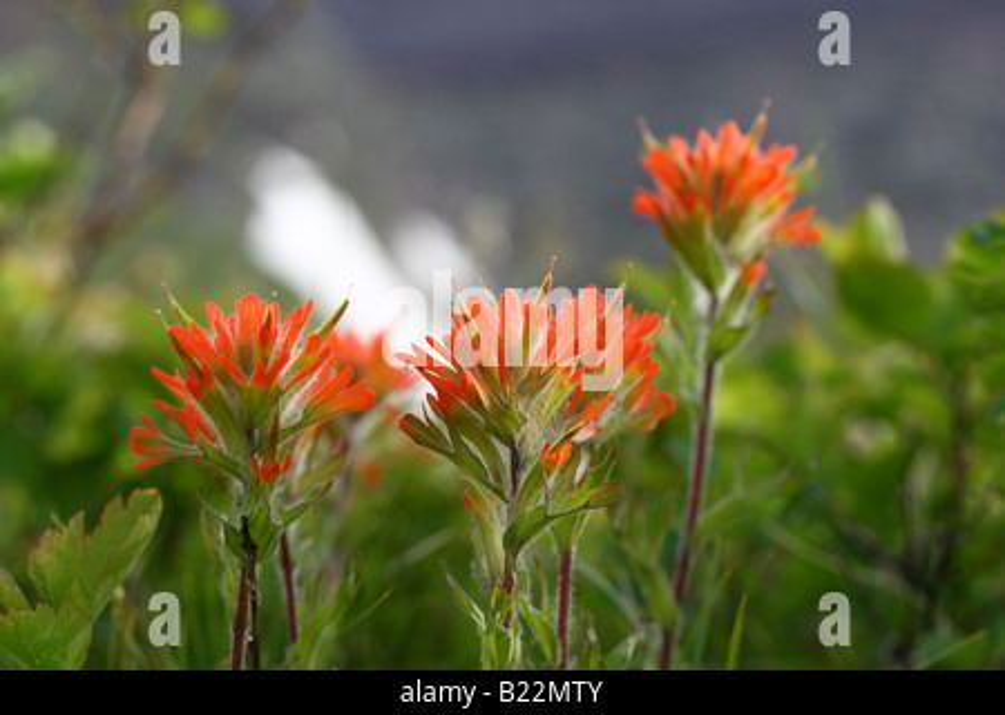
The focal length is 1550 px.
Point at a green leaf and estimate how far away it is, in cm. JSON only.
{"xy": [94, 553], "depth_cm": 35.2}
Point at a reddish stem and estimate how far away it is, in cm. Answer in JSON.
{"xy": [695, 483], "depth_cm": 38.2}
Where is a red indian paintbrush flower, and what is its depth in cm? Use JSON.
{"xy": [537, 376], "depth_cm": 32.1}
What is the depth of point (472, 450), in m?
0.326
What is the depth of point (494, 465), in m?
0.325
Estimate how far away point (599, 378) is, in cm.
33.1
